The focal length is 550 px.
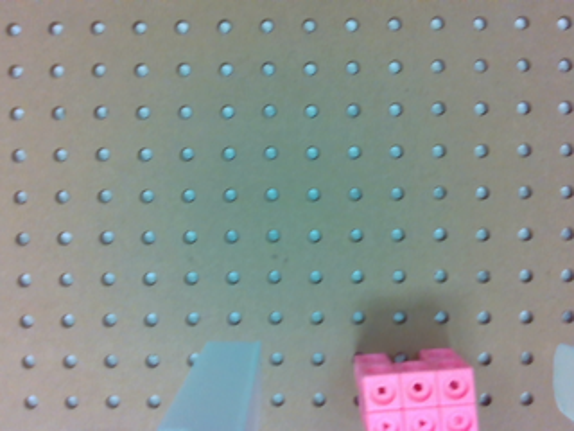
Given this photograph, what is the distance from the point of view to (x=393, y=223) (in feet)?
1.075

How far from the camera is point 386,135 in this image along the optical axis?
0.325 metres

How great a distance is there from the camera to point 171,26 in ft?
1.060

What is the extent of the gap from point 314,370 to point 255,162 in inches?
5.11

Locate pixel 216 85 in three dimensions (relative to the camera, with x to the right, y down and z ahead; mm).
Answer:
(-42, -76, 325)

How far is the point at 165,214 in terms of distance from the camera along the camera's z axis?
32.8 centimetres

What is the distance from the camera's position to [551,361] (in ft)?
1.084

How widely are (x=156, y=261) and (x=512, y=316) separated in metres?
0.214

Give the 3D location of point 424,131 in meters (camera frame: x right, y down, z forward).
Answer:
(0.080, -0.049, 0.325)

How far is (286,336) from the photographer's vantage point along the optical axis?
33.1cm

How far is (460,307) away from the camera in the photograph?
12.97 inches

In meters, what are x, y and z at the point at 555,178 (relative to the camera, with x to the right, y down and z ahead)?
(0.157, -0.021, 0.326)

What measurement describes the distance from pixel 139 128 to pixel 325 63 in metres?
0.116

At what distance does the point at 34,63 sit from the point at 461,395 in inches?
11.96

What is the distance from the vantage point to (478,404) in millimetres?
332

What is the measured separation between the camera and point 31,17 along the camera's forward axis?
32.3cm

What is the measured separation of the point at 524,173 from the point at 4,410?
340mm

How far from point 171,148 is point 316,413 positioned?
181mm
